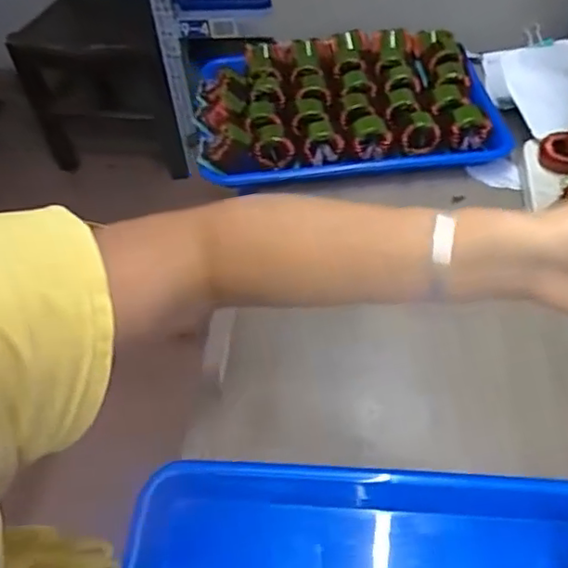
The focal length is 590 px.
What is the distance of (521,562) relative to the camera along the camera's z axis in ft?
1.191

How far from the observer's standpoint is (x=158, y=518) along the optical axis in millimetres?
398

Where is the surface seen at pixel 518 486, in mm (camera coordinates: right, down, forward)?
(153, 132, 383)

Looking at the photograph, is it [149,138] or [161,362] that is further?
[149,138]

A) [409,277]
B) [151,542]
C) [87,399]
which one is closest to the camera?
[87,399]

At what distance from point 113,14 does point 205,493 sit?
169.1 cm

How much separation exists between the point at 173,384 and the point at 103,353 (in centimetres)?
25.2

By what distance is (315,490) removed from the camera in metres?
0.399

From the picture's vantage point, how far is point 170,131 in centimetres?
181.3

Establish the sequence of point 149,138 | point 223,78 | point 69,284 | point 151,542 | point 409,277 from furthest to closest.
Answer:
point 149,138, point 223,78, point 151,542, point 409,277, point 69,284

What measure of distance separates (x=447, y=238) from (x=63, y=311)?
0.658ft

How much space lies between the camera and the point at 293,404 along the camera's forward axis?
53.8 centimetres

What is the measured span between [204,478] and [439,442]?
8.23 inches

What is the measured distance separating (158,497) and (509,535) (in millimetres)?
232

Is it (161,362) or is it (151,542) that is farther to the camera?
(161,362)

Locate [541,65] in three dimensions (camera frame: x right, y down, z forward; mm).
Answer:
(290, -246, 662)

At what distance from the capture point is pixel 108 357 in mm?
294

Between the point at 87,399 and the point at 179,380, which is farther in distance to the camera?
the point at 179,380

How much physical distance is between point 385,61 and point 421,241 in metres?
0.466

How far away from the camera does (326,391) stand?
53.7 cm

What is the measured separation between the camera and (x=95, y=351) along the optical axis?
11.22 inches

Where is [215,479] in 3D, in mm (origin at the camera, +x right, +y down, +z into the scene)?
(-47, 135, 405)

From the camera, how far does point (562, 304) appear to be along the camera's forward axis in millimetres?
308
